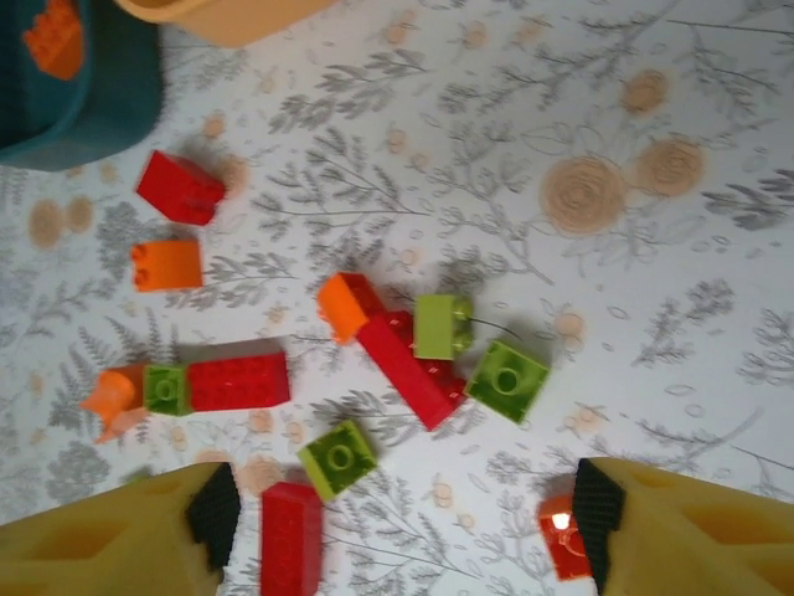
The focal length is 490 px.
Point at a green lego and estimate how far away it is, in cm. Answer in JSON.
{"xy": [505, 381], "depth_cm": 23.7}
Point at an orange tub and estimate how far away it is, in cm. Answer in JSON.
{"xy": [232, 24], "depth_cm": 28.2}
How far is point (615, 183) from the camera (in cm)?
23.7
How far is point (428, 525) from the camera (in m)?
0.27
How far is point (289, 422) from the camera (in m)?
0.31
